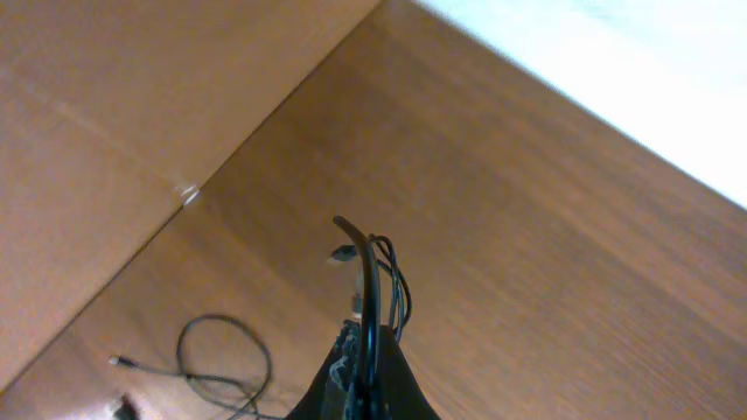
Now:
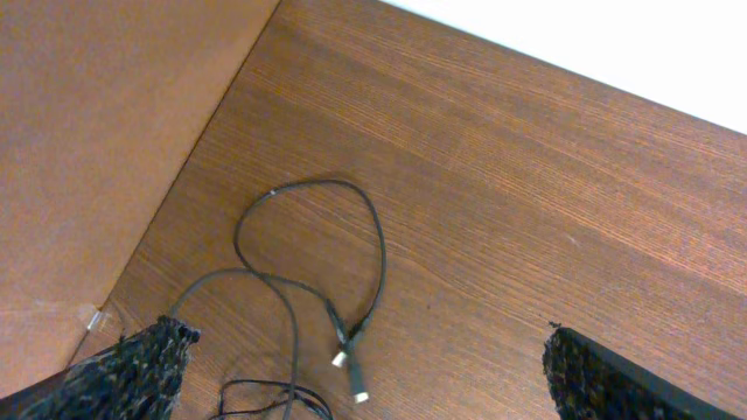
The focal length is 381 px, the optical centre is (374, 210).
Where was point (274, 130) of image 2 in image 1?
[352, 97]
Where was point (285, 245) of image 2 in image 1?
[342, 181]
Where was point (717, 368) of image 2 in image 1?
[637, 341]
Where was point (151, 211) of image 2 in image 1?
[248, 134]
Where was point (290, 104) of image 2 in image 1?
[368, 82]
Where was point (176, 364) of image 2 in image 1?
on the gripper
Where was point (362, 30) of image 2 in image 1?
[434, 42]
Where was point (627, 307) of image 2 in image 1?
[583, 284]
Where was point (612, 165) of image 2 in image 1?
[596, 181]
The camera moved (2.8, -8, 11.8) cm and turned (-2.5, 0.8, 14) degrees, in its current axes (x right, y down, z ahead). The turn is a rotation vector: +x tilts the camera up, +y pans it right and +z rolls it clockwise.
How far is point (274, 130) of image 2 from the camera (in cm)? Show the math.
In image 1: (352, 97)
Lens distortion: small
Corrected for the turn = (352, 97) rotated by (2.5, -0.8, -14) degrees = (317, 88)
Shift in x = 317 - 274 = 43 px
Pixels from centre = 317 - 374 = -57 px
Depth = (focal length × move right - pixels from centre × move ahead) / shift = (381 × 2.8 - (-57) × 11.8) / 43 = (1066.8 - (-672.6)) / 43 = 1739.4 / 43 = 40.5 cm
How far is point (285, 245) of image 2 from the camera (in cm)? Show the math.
In image 1: (342, 181)
Lens distortion: small
Corrected for the turn = (342, 181) rotated by (2.5, -0.8, -14) degrees = (328, 174)
Shift in y = 174 - 245 = -71 px
Pixels from centre = 174 - 210 = -36 px
Depth = (focal length × move down - pixels from centre × move ahead) / shift = (381 × (-8) - (-36) × 11.8) / (-71) = (-3048 - (-424.8)) / (-71) = -2623.2 / (-71) = 36.9 cm
